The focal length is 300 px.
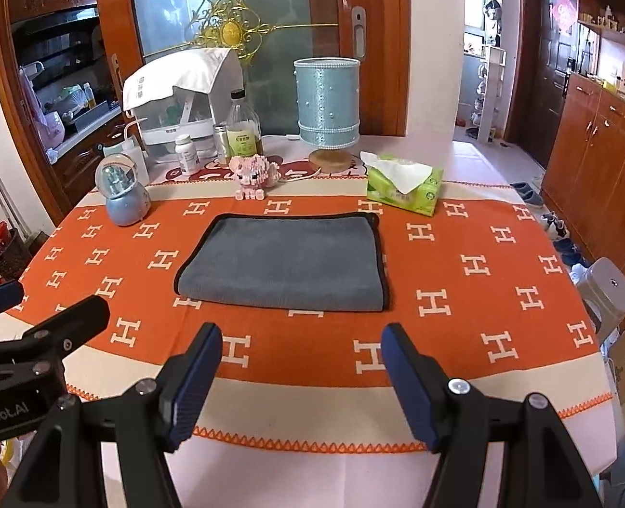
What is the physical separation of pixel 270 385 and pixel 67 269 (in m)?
0.499

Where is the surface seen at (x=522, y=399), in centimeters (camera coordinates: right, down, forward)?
(26.2, 18.1, 26.4)

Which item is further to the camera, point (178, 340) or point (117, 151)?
point (117, 151)

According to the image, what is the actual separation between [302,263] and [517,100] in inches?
131.65

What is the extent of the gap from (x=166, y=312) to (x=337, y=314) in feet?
0.808

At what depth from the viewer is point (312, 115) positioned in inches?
21.87

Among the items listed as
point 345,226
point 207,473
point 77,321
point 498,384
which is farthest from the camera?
point 345,226

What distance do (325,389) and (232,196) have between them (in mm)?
440

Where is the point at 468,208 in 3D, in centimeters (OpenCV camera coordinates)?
(31.9, -9.1, 53.8)

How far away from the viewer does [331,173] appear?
646 millimetres

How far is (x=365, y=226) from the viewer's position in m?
0.483

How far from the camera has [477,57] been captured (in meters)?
2.405

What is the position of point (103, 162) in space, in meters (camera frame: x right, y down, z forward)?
(-0.422, -0.186, 0.468)

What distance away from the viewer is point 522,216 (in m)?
0.513

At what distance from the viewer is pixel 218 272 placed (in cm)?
42.2

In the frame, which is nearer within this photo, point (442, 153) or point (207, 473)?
point (207, 473)

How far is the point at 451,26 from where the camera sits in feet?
1.820

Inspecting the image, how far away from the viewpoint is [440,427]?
0.070 meters

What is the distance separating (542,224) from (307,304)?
6.458ft

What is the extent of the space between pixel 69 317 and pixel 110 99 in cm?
233.1

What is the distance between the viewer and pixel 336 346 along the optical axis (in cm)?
34.9

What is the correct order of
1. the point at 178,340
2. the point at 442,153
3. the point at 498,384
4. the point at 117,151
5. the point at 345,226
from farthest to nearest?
the point at 442,153 > the point at 117,151 > the point at 345,226 > the point at 178,340 > the point at 498,384

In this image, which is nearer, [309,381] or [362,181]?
[309,381]
